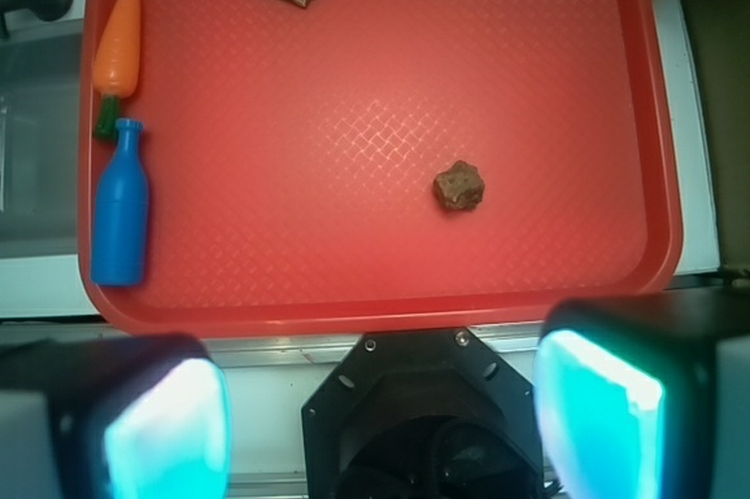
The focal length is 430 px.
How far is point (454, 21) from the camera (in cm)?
31.1
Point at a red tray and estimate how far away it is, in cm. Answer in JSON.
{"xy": [478, 33], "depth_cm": 31.1}
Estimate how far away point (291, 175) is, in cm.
29.8
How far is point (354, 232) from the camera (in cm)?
29.5
